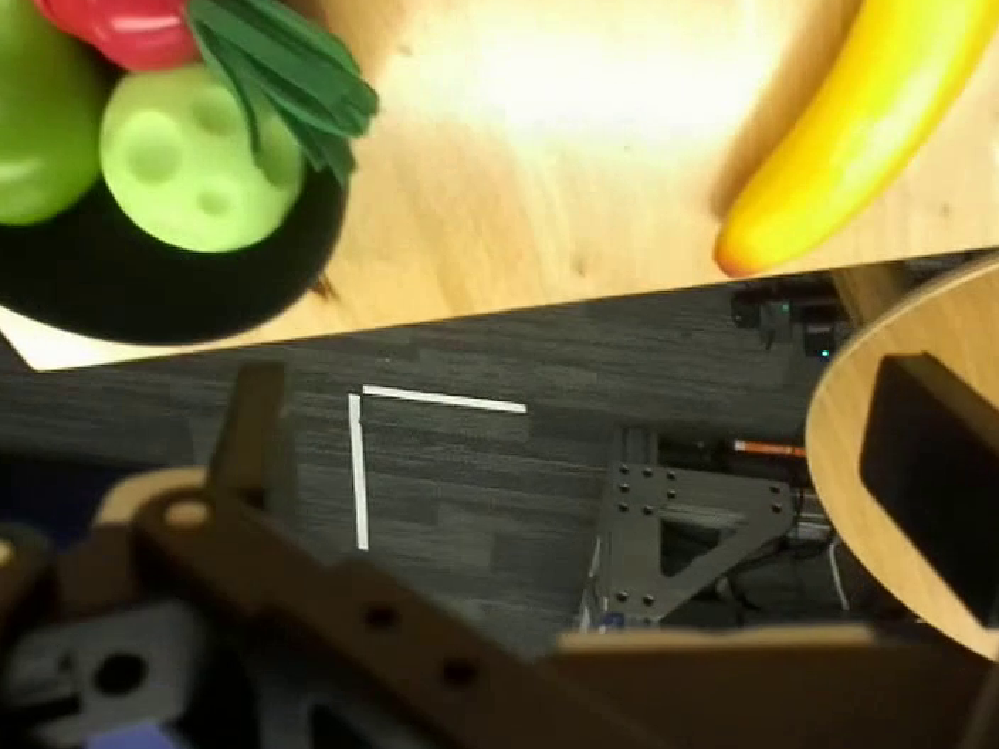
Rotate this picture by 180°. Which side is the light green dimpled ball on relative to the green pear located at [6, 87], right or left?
left
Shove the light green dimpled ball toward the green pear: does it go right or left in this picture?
left
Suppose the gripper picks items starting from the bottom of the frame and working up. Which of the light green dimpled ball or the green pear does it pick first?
the light green dimpled ball
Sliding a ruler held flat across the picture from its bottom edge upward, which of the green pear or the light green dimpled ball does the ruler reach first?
the light green dimpled ball
